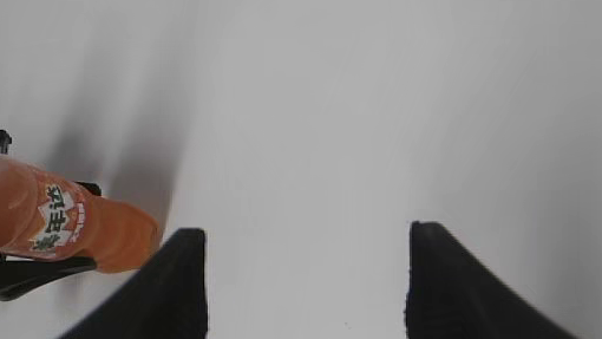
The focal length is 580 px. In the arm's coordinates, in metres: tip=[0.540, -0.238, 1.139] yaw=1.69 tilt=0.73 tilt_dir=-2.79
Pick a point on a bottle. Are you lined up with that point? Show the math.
Bottle: at (45, 217)
Spot straight below the gripper: (391, 305)
Error right in the picture ~ -0.213 m
Error up in the picture ~ 0.056 m
Picture right, in the arm's axes = (cos(yaw), sin(yaw)) = (cos(1.69), sin(1.69)) = (-0.119, 0.993)
Picture up, in the arm's axes = (-sin(yaw), cos(yaw)) = (-0.993, -0.119)
Move = error right * picture right + error up * picture up = -0.213 * (-0.119, 0.993) + 0.056 * (-0.993, -0.119) = (-0.030, -0.218) m
Goal = tip + move = (0.540, -0.238) + (-0.030, -0.218) = (0.510, -0.456) m
Distance to move = sqrt((-0.030)**2 + (-0.218)**2) = 0.220 m
Lined up (within 0.02 m)? 0.220 >= 0.02, so no
